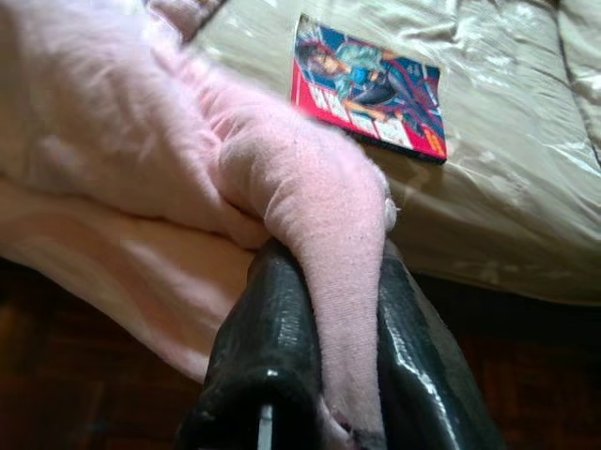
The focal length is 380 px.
Question: distance from pixel column 223, row 14 to pixel column 391, row 260?
A: 486mm B: 1989mm C: 240mm D: 983mm
Answer: A: 486mm

Question: distance from pixel column 450, row 162 to pixel column 342, row 311?
A: 464mm B: 1008mm C: 214mm
Answer: A: 464mm

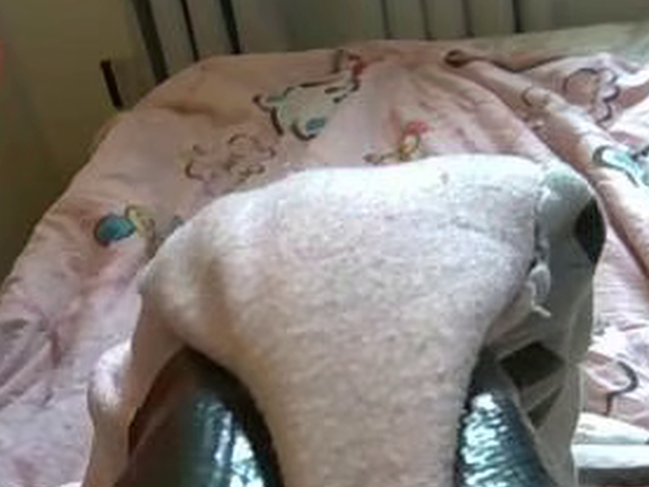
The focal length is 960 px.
Question: distance from pixel column 55, row 295 to pixel column 95, row 337?
A: 97mm B: 351mm C: 51mm D: 184mm
Answer: A: 97mm

Question: distance from pixel column 565, row 212 to pixel column 645, row 205?
A: 802mm B: 455mm
Answer: A: 802mm

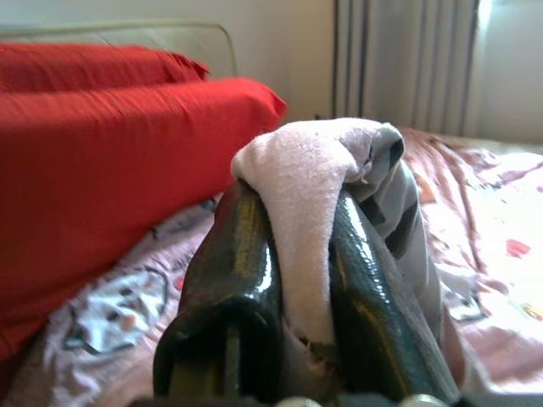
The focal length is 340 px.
Question: distance from pixel column 484, row 276 to pixel column 452, row 209?
A: 437mm B: 276mm C: 175mm
Answer: B: 276mm

Question: distance from pixel column 517, row 354 to pixel column 289, row 209?
A: 589mm B: 851mm
Answer: A: 589mm

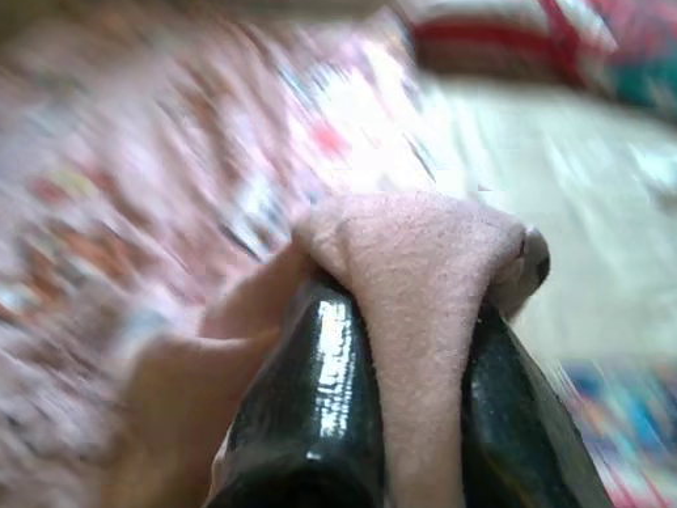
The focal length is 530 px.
Question: distance from pixel column 447, row 96 to pixel column 443, row 130?
A: 304mm B: 167mm C: 552mm
Answer: B: 167mm

Question: distance from pixel column 155, row 292 to pixel column 529, row 12?
A: 955mm B: 1384mm
Answer: A: 955mm

